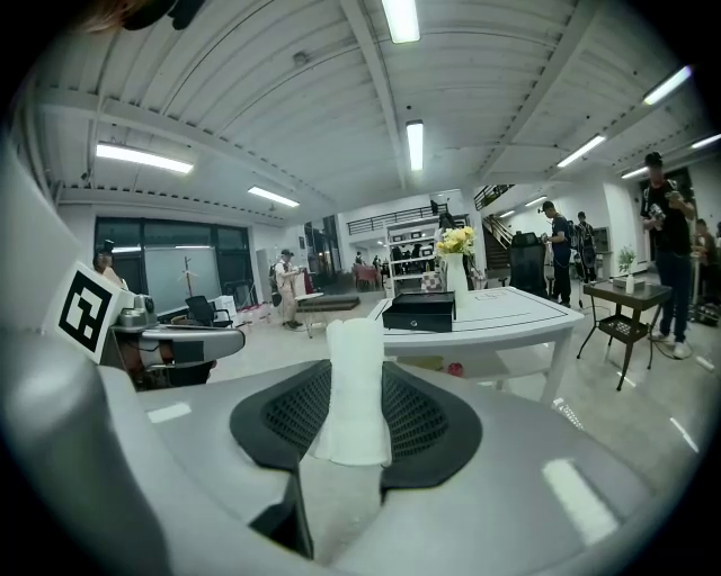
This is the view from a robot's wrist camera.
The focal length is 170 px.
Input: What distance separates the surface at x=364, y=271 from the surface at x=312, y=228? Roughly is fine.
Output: 209 centimeters
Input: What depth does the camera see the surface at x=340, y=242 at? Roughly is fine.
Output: 507 centimeters
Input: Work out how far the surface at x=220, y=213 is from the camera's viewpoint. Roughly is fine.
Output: 315 centimeters
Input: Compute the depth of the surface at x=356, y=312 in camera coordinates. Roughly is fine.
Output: 380 centimeters
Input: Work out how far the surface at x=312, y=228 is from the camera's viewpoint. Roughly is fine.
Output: 501 centimeters
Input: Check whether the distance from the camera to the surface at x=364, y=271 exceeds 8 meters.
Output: No
